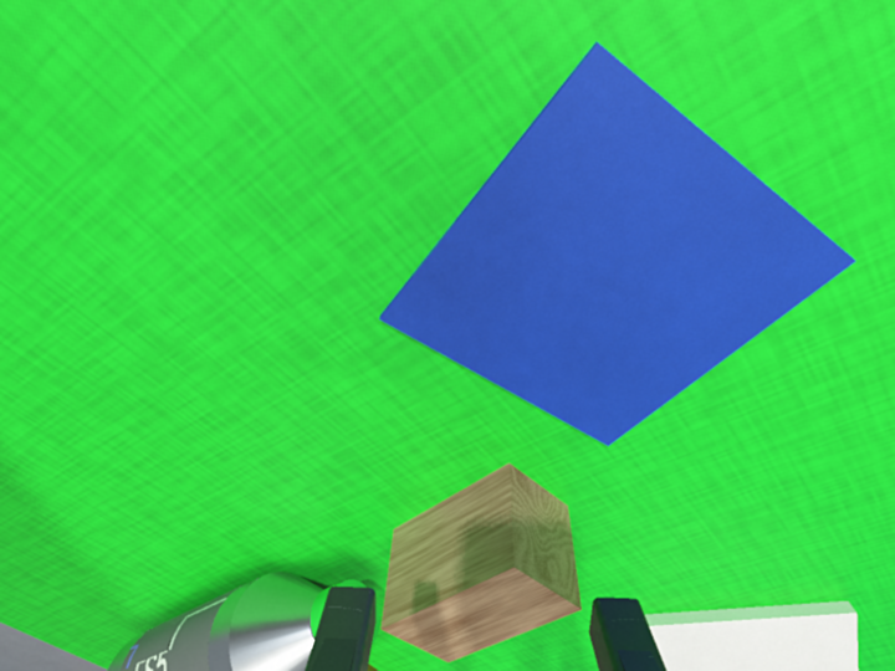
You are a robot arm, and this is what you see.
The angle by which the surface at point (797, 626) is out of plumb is 67 deg.
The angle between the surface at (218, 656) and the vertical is 29 deg.
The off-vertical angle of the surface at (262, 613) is 0 deg.
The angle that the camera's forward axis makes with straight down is 39 deg.
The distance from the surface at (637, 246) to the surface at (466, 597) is 0.142 m.
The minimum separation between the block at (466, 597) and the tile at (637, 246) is 0.034 m.
